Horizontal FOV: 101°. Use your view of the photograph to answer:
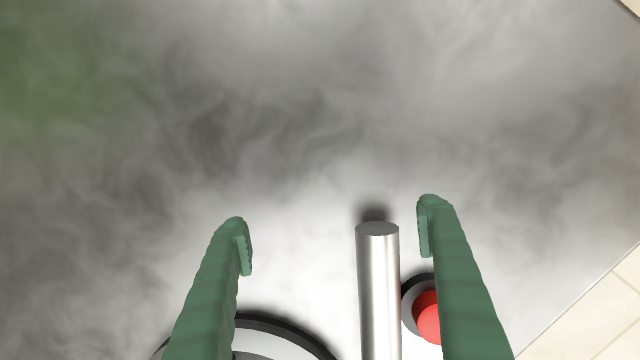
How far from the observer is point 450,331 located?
82 millimetres

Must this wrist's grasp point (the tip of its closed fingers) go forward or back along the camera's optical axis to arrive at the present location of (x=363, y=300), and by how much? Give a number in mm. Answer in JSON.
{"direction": "forward", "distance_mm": 35}

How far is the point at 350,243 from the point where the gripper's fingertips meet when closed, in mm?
72

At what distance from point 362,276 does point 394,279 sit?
0.030 m

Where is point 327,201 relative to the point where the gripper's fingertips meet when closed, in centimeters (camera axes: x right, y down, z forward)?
(-0.2, -1.8, 5.6)

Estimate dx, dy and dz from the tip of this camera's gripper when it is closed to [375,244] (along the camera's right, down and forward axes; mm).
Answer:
(41, 19, 15)

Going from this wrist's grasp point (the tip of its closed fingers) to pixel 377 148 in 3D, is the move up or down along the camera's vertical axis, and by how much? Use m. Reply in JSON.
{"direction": "up", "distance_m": 0.074}

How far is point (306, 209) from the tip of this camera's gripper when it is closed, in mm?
64

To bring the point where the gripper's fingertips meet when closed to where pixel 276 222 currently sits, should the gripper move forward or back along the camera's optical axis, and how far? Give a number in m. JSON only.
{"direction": "forward", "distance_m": 0.063}

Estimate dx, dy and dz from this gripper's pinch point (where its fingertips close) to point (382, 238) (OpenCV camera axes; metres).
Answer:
(0.047, 0.013, 0.014)

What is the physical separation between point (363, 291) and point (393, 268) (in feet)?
0.129

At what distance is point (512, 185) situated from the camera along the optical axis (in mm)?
272

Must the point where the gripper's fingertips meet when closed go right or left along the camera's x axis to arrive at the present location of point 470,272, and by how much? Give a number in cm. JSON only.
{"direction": "right", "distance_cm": 5.3}

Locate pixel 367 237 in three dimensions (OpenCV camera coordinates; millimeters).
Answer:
(44, 54, 248)

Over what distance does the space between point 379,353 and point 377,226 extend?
4.94 inches

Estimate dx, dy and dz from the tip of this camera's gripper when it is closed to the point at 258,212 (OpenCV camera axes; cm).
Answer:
(-7.8, -0.5, 6.2)

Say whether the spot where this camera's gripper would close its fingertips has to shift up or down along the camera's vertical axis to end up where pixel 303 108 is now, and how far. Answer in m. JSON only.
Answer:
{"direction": "up", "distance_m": 0.114}

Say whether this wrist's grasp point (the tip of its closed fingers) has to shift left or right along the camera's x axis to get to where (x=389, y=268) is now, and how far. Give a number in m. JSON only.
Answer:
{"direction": "right", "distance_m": 0.055}

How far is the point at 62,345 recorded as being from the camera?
33.6 centimetres

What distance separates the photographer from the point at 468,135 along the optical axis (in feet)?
0.873
